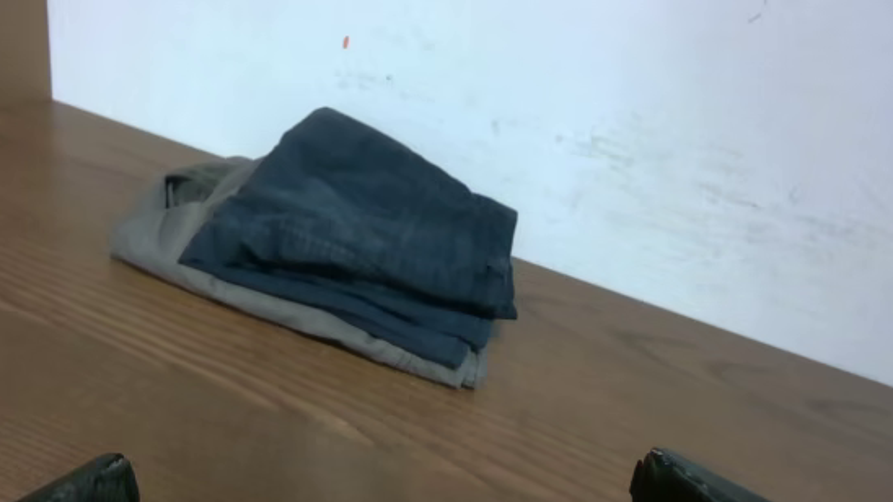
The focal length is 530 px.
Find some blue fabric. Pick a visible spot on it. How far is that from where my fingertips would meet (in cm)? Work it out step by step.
Where the fingertips would meet: pixel (381, 480), depth ≈ 9.5 cm
Blue fabric: pixel (352, 232), depth ≈ 39.3 cm
Forward = object depth - fingertip depth = 39.3 - 9.5 = 29.8 cm
Right of the fingertips ≈ -2.4 cm
Down from the fingertips ≈ -7.8 cm
Straight-line distance = √(forward² + right² + down²) = √(29.8² + (-2.4)² + (-7.8)²) = 30.9 cm
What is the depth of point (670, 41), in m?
0.477
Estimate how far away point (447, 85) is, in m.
0.535
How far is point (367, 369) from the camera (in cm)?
38.1
